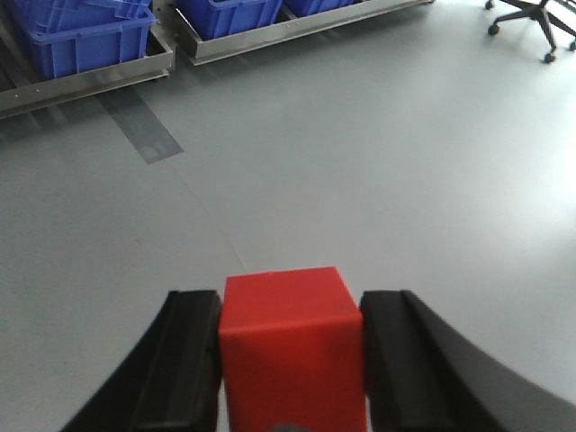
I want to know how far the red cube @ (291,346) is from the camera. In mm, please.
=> 108 millimetres
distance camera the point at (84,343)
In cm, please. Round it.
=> 104 centimetres
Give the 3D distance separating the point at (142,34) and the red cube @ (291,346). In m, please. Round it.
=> 1.45 metres
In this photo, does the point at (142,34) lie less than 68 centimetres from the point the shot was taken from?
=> no
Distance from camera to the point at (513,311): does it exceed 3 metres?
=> no
